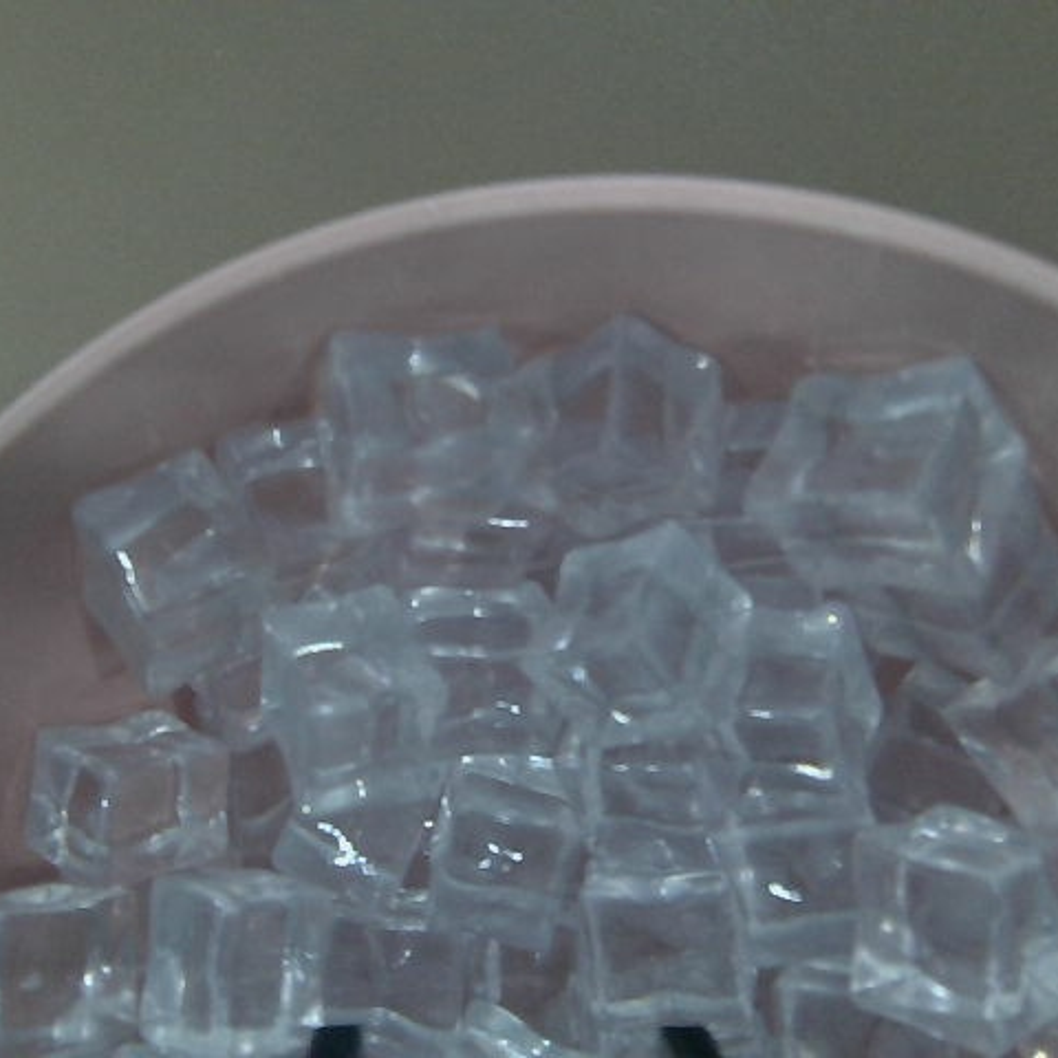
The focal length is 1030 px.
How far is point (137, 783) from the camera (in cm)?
15.4
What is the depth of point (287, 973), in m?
0.148
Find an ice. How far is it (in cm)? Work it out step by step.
Location: (126, 805)
Edge pixels: (29, 796), (225, 796)
Apparent size = 225 - 29 = 196 px
Physical size ~ 2.9 cm
Depth = focal length * physical size / apparent size = 1030 * 2.9 / 196 = 15.2 cm
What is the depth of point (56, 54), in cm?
22.3
